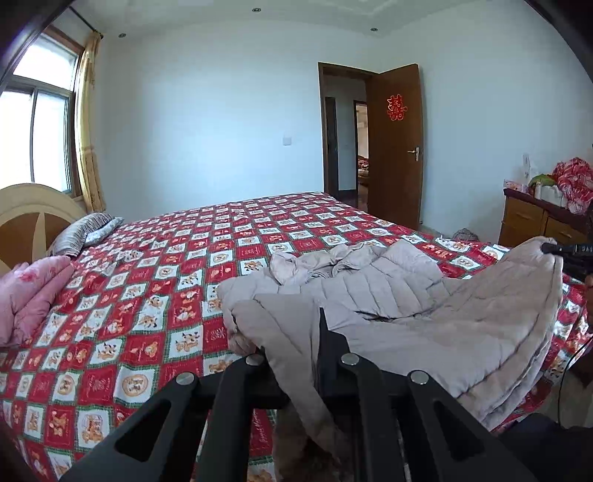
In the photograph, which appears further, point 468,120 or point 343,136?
point 343,136

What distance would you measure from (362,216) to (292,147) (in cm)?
176.2

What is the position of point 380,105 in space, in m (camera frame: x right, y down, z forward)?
(1.061, -1.946, 2.360)

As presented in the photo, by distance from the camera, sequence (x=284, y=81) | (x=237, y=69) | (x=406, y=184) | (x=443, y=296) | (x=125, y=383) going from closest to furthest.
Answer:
(x=125, y=383) → (x=443, y=296) → (x=237, y=69) → (x=284, y=81) → (x=406, y=184)

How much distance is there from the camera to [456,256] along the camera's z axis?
610 millimetres

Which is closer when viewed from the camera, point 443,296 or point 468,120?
point 443,296

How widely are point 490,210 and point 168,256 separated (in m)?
2.385

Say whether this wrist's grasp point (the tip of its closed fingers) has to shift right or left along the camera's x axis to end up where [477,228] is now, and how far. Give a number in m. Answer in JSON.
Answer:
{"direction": "right", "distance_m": 1.715}

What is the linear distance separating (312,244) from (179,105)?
7.385ft

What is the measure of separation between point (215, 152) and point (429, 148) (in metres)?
2.334

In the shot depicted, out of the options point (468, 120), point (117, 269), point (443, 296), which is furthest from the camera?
point (468, 120)

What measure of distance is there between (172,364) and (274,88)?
2.692 m

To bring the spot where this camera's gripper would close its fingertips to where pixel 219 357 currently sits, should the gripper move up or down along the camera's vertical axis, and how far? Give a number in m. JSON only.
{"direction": "down", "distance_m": 0.142}

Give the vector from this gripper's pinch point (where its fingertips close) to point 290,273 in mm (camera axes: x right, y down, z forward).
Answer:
(-19, 6, 378)

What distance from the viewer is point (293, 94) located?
215.0 cm

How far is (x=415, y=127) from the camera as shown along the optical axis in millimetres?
1990

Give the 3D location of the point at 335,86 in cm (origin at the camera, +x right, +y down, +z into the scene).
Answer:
(73.6, -338.8, 363.8)

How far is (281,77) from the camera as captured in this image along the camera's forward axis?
201.1 cm

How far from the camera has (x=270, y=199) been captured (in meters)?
1.588

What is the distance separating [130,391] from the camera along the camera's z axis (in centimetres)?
24.6

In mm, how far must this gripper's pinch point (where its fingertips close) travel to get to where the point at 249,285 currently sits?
321

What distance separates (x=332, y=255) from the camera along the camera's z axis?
650mm

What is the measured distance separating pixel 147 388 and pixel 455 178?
2.593 m

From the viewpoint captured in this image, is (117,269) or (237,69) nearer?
(117,269)

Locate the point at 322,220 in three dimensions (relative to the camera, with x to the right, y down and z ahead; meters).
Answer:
(0.107, -0.162, 1.044)

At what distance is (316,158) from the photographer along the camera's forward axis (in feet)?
8.441

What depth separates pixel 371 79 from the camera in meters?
2.315
